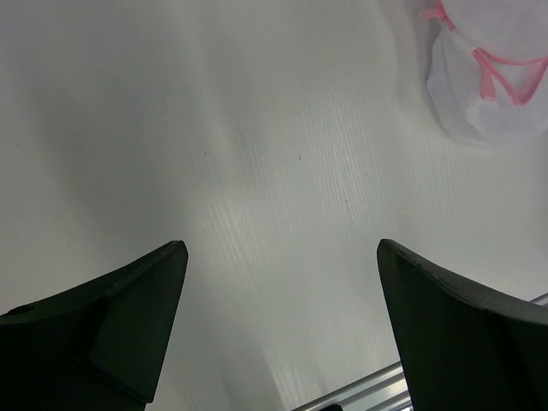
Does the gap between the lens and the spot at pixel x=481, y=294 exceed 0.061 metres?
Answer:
yes
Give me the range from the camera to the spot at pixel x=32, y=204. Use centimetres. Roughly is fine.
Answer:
approximately 26 centimetres
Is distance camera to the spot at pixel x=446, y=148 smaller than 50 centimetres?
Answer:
yes
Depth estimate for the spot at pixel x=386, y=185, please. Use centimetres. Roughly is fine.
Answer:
approximately 34 centimetres
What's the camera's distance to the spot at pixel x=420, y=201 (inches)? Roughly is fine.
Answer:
approximately 14 inches
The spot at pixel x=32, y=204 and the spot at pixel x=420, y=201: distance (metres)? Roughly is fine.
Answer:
approximately 0.36 metres
